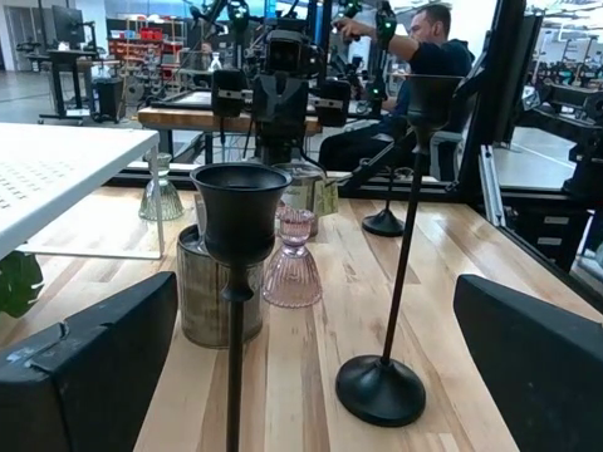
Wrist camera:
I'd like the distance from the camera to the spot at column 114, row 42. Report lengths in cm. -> Somewhere near 330.6 centimeters.
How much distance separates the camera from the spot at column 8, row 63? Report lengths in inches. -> The camera is 145.3 inches from the spot at column 8, row 63.
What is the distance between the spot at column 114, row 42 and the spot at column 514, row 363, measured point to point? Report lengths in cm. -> 391.9 centimeters
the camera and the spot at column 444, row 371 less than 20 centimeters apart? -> No
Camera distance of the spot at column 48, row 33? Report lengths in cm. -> Estimated at 343.3 centimeters.
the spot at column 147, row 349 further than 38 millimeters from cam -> Yes
